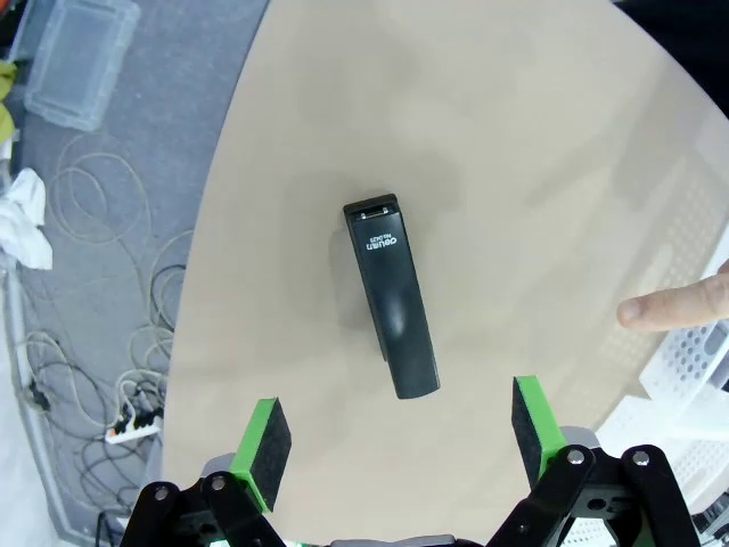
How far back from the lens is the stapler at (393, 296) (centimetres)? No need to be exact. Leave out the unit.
22
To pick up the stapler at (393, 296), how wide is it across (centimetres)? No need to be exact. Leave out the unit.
3
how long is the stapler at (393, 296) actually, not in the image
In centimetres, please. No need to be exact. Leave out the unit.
12
